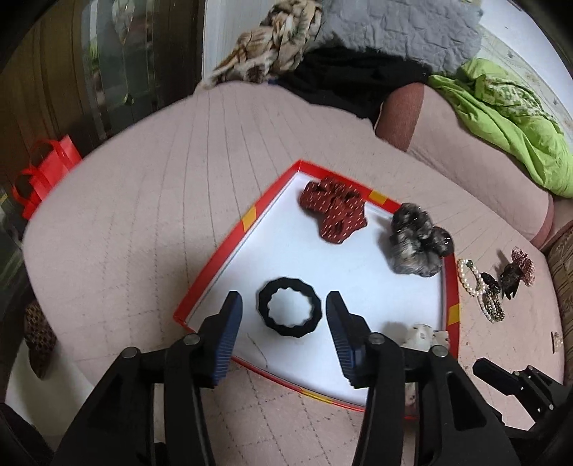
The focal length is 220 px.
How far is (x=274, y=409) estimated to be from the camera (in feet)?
0.462

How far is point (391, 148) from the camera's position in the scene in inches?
19.37

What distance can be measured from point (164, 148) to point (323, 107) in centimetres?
42.4

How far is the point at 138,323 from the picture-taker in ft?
0.535

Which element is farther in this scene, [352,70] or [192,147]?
[352,70]

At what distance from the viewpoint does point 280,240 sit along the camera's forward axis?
0.240m

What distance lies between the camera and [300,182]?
1.006ft

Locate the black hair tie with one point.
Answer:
(289, 307)

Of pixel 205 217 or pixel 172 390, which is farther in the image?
pixel 205 217

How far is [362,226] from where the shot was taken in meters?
0.263

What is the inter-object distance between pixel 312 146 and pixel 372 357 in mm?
397

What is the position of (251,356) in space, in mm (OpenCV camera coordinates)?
(-28, 96, 163)

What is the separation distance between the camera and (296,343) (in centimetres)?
17.5

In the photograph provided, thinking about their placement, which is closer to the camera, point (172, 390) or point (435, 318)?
point (172, 390)

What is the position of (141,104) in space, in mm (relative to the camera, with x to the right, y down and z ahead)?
(-592, -559, 636)

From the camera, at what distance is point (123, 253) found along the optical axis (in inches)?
7.96

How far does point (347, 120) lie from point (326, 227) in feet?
1.380

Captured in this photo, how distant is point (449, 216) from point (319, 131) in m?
0.329
